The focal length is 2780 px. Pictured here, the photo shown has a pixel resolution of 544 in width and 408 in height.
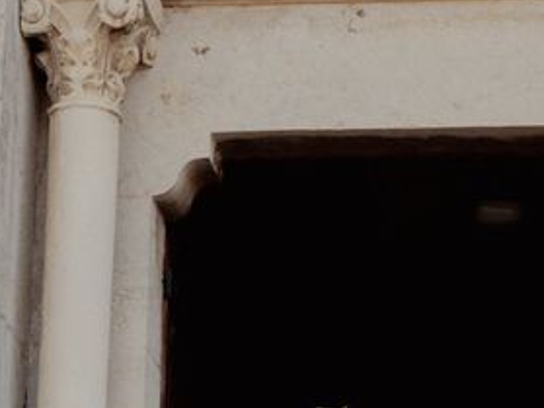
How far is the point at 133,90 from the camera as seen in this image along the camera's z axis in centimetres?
905

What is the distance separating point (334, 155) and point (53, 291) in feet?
3.79

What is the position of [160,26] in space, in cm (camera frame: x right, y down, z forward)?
(-36, -58, 909)

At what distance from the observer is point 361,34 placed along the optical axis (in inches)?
355

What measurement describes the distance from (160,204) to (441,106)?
965 millimetres

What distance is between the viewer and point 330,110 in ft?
29.4

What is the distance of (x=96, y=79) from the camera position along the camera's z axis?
8.80 m

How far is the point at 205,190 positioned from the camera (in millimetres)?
10077

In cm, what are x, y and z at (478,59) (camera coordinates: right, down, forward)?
(66, -46, 895)

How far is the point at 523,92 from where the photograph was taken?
890 cm

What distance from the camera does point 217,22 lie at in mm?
9121

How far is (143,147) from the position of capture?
9009mm

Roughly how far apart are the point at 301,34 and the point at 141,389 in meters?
1.27

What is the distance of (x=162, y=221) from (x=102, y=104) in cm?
53

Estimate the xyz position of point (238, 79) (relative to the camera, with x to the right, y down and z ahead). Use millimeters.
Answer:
(-108, -406, 9055)

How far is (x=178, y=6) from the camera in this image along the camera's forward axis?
9142 mm

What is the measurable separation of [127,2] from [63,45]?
0.25 m

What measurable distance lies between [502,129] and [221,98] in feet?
3.00
